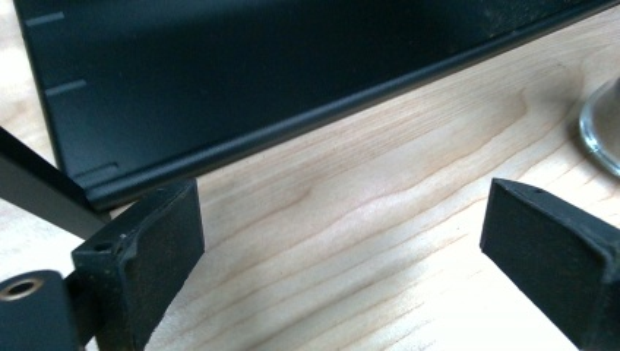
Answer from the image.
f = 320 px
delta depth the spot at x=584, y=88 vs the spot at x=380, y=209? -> 0.045 metres
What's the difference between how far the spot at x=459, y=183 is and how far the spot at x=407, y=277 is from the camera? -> 0.021 metres
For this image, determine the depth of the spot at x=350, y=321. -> 0.101 metres
